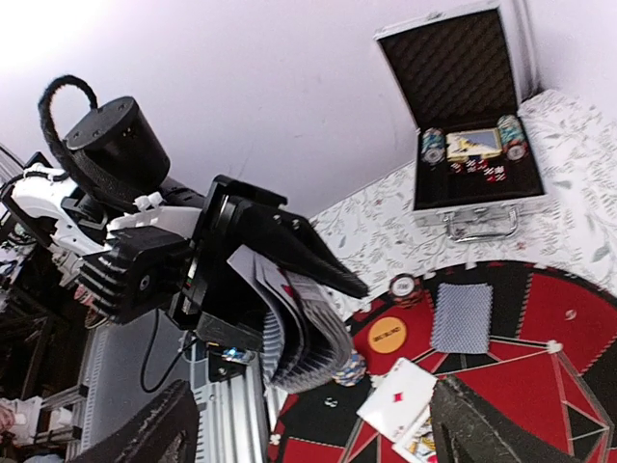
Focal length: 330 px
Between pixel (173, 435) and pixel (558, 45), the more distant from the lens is pixel (558, 45).
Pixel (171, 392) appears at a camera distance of 8.2 cm.
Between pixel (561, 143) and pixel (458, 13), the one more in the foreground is pixel (458, 13).
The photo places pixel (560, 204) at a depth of 37.0 cm.
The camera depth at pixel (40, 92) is 41.6 cm.
